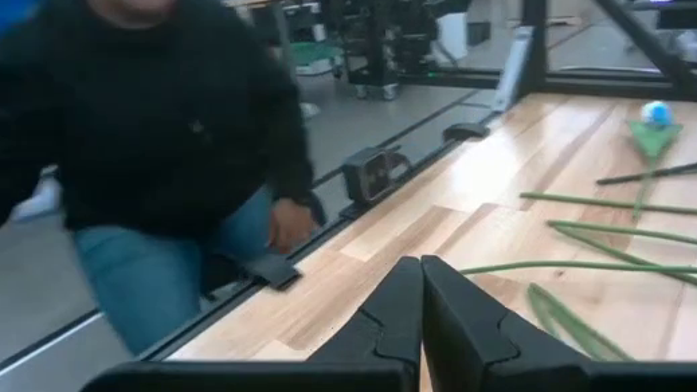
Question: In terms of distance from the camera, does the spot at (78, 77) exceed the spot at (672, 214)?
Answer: Yes

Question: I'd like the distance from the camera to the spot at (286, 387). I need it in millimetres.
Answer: 36 mm

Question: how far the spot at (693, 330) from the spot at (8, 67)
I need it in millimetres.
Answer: 671 mm

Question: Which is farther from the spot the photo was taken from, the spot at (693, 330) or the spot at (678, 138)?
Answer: The spot at (678, 138)

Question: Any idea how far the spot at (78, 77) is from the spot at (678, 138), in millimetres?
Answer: 700 mm

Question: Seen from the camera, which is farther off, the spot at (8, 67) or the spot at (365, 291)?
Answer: The spot at (8, 67)

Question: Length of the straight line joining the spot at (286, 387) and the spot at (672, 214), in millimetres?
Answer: 435 mm

